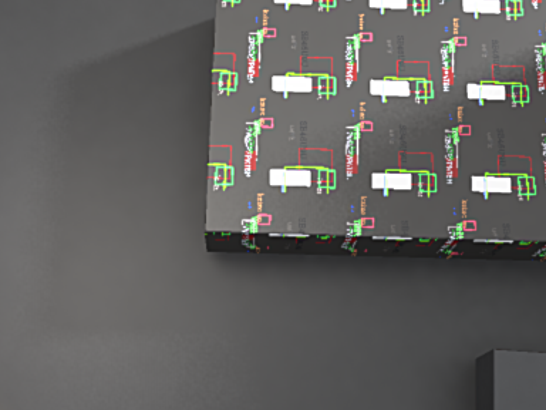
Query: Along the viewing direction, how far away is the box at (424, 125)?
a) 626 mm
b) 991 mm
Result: a
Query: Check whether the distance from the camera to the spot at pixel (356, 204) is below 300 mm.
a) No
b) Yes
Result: a
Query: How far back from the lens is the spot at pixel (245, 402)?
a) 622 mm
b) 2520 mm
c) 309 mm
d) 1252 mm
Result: a
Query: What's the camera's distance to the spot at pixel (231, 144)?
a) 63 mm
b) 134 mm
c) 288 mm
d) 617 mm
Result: d
